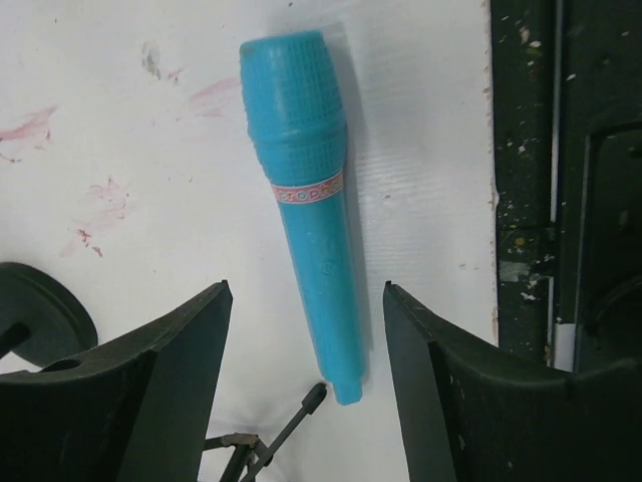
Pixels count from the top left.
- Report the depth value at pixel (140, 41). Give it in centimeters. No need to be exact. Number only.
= 21
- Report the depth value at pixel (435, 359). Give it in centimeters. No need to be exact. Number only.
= 8
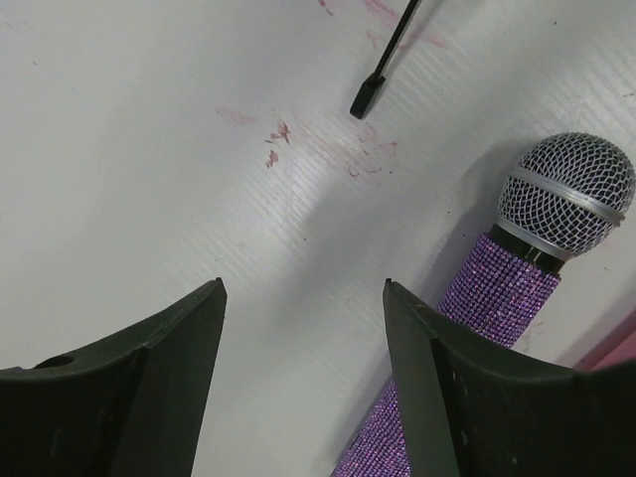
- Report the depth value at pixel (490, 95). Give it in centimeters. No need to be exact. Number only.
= 19
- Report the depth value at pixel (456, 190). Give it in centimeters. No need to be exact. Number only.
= 21
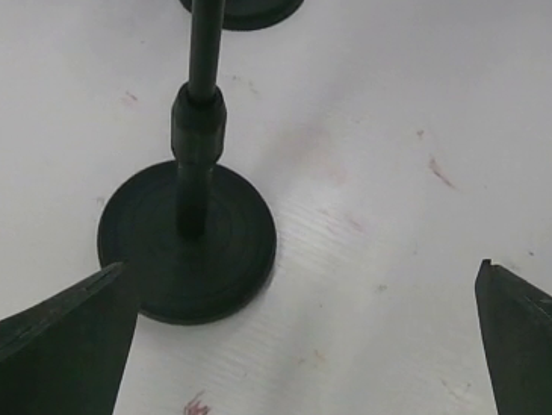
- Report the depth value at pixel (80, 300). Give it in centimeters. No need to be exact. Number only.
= 12
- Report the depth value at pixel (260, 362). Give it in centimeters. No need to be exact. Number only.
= 37
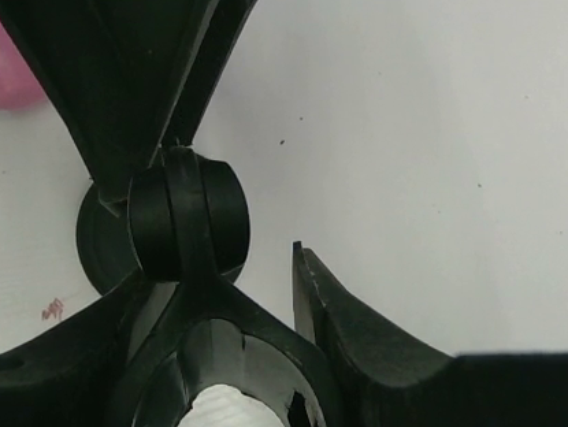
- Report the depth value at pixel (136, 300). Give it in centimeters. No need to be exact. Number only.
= 10
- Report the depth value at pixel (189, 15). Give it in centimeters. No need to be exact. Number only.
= 14
